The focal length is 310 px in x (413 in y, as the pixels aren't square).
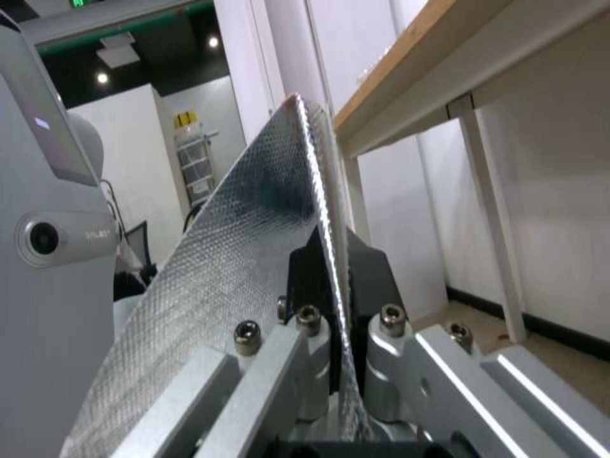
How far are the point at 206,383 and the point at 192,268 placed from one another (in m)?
0.084

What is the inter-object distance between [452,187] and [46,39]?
4227mm

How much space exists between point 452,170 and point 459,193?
8.0 centimetres

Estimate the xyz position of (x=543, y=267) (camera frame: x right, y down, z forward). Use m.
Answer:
(0.779, 0.086, 1.021)

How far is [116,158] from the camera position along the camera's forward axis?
296.0cm

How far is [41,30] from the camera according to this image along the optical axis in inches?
128.25

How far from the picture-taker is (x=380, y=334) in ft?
0.295

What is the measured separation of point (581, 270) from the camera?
0.907 metres

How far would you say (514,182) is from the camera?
41.14 inches

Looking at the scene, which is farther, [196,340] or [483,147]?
[483,147]

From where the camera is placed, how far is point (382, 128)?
673 millimetres

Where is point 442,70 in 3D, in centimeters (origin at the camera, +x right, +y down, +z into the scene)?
(19.4, -17.6, 44.5)

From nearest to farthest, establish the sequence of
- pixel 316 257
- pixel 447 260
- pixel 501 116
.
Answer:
pixel 316 257, pixel 501 116, pixel 447 260

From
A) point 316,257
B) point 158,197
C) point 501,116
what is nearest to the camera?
point 316,257

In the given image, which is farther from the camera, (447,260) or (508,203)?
(447,260)

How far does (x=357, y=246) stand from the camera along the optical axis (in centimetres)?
12.7

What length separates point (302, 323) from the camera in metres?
0.091

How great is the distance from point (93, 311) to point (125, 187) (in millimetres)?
3193

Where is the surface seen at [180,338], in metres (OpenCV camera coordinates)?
(-0.061, 0.037, 0.145)

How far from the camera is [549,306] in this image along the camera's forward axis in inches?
40.68

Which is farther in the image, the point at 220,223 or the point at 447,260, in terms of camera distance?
the point at 447,260

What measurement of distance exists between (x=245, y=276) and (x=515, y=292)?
1.215 metres

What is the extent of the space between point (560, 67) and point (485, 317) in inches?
30.67
